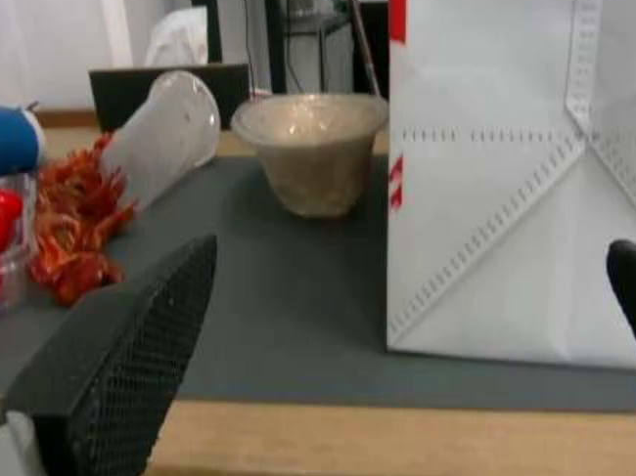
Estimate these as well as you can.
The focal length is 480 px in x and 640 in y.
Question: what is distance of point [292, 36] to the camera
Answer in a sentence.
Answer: Point [292, 36] appears at a camera distance of 1.858 m.

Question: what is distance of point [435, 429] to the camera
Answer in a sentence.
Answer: Point [435, 429] appears at a camera distance of 0.227 m.

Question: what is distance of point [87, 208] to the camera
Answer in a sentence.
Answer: Point [87, 208] appears at a camera distance of 0.460 m.

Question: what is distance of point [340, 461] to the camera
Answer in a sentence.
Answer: Point [340, 461] appears at a camera distance of 0.221 m.

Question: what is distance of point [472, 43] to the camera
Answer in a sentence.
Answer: Point [472, 43] appears at a camera distance of 0.218 m.

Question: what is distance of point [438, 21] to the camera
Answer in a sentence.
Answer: Point [438, 21] appears at a camera distance of 0.218 m.

